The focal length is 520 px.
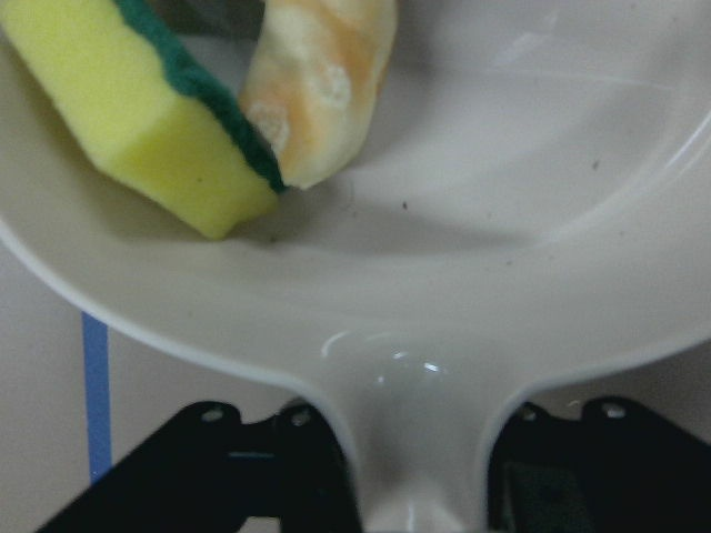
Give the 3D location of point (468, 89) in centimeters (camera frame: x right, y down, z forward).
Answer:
(3.0, -5.1, 15.2)

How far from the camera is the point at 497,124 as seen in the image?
0.504 feet

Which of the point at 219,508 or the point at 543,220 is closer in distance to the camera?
the point at 219,508

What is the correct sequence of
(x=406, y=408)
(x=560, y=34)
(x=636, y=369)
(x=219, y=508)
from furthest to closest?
(x=636, y=369) → (x=560, y=34) → (x=406, y=408) → (x=219, y=508)

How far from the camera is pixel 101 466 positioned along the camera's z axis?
20.9cm

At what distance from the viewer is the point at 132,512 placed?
80mm

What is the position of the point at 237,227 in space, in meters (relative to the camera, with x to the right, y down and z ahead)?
(-0.038, -0.011, 0.156)

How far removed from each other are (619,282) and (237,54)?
125mm

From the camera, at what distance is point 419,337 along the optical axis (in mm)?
131

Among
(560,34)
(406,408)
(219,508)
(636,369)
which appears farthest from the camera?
(636,369)

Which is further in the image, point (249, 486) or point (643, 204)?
point (643, 204)

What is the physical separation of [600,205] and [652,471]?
86 millimetres

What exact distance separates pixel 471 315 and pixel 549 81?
0.072 m

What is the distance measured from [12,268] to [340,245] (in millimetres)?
130

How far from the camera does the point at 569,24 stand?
14.6 cm

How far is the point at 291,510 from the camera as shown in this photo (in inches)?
3.14

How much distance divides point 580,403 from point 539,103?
93mm

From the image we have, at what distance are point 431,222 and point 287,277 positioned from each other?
0.046 metres

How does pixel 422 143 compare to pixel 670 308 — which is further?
pixel 422 143

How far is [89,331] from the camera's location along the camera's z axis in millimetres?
197

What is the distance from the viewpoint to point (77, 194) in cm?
13.4

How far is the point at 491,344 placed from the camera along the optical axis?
127 mm

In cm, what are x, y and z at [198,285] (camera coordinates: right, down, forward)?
(-4.5, 0.6, 14.0)
